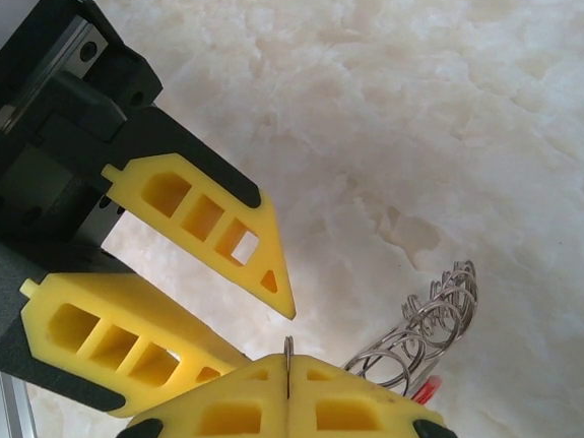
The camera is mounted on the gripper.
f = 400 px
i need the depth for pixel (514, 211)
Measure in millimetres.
Approximately 235 millimetres
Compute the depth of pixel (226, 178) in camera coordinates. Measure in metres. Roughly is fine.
Approximately 0.11 metres
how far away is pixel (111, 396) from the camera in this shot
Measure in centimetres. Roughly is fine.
Approximately 10 centimetres
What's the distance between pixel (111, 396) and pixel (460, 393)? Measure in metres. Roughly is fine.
Approximately 0.17 metres
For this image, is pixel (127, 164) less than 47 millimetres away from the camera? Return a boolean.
False
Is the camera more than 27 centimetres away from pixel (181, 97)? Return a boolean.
True
